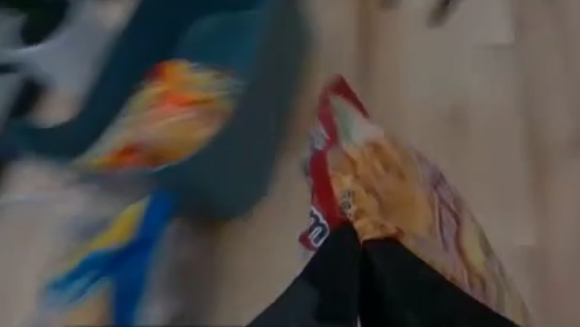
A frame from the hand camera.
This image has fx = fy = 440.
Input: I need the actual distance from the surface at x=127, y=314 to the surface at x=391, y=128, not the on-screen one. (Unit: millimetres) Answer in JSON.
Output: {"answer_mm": 245}
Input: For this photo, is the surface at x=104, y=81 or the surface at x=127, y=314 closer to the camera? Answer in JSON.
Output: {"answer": "surface at x=127, y=314"}
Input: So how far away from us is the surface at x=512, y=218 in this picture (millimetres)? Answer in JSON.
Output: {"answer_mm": 307}
